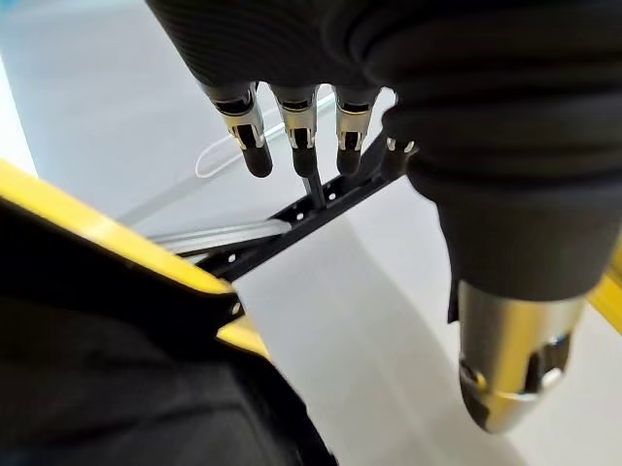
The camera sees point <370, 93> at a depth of 12.4 centimetres.
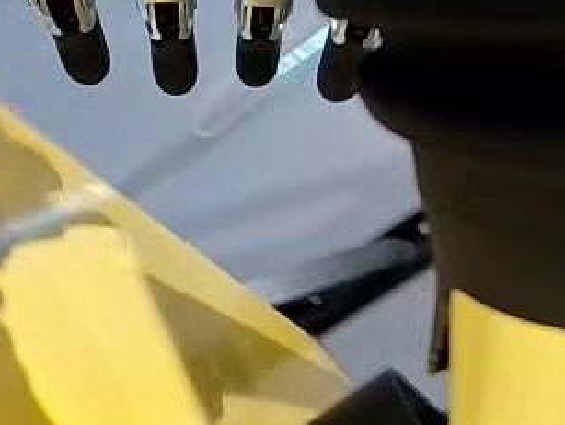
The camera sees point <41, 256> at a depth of 13.6 centimetres.
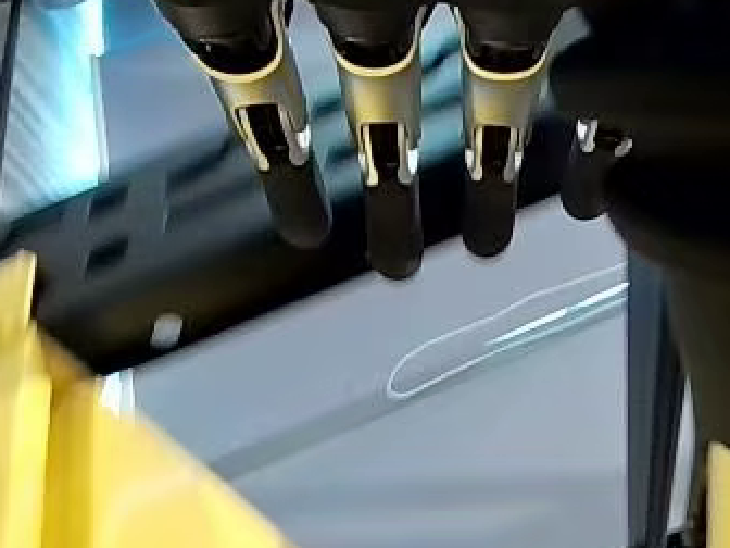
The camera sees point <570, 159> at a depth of 17.0 centimetres.
